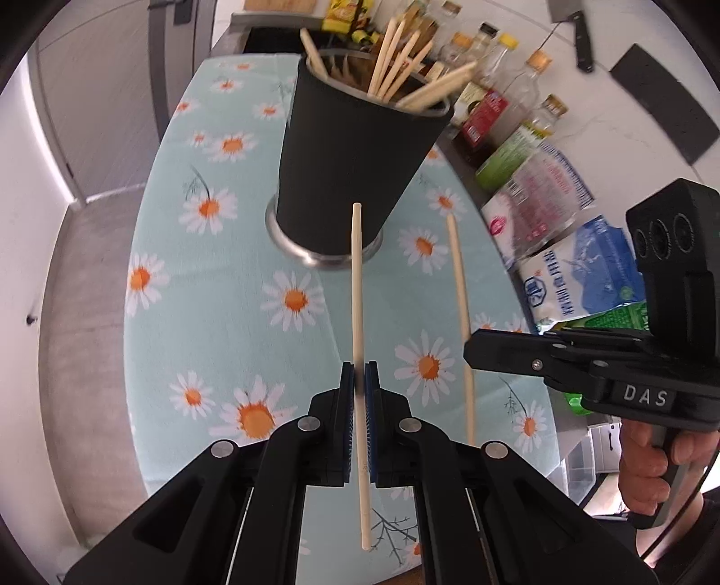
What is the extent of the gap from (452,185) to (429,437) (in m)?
0.38

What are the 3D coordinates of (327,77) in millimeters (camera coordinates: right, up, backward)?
(-18, 120, -113)

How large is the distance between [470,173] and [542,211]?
6.95 inches

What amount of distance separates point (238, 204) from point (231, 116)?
0.597 feet

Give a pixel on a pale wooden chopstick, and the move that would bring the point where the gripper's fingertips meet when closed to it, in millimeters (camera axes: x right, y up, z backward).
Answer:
[358, 315], offset (-1, 28, -3)

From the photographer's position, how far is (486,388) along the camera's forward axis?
255mm

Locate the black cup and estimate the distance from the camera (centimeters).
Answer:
[355, 149], 14.2 centimeters

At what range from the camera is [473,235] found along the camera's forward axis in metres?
0.34

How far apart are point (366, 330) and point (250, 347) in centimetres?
9.9

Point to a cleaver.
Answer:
[574, 17]

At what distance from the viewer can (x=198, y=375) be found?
18.0cm

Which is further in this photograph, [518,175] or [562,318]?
[518,175]

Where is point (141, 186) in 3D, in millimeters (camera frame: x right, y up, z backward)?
(-1219, 639, -1081)

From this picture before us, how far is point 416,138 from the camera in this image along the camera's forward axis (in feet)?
0.46

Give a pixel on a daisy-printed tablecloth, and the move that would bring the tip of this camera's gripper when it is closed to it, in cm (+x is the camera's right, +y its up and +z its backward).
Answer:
[224, 279], offset (-11.6, 5.3, -8.6)

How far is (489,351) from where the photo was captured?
12.8cm

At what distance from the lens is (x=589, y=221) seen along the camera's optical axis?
0.851ft

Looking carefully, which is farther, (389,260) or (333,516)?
(389,260)

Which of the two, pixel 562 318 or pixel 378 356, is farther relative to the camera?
pixel 562 318

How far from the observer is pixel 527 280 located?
0.32m

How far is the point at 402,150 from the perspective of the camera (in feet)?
0.48
